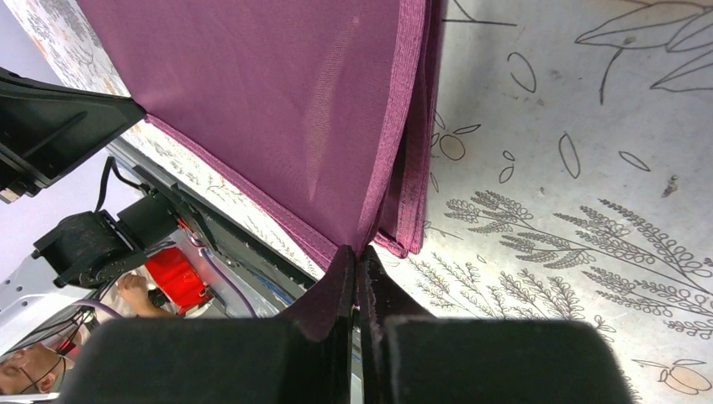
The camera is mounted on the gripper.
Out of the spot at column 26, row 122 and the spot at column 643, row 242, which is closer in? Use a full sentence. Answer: For the spot at column 26, row 122 versus the spot at column 643, row 242, closer to the camera is the spot at column 643, row 242.
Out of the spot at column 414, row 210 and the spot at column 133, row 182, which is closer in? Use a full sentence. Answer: For the spot at column 414, row 210 versus the spot at column 133, row 182, closer to the camera is the spot at column 414, row 210.
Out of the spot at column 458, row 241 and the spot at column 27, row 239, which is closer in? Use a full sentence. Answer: For the spot at column 458, row 241 versus the spot at column 27, row 239, closer to the camera is the spot at column 458, row 241.
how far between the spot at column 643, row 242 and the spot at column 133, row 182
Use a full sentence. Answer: The real-world distance between the spot at column 643, row 242 and the spot at column 133, row 182 is approximately 62.2 cm.
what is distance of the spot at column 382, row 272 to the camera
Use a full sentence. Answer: From the lens, the spot at column 382, row 272 is about 10.9 cm away.
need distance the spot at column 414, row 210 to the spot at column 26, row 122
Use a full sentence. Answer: The 3D distance between the spot at column 414, row 210 and the spot at column 26, row 122 comes to 26.8 cm.
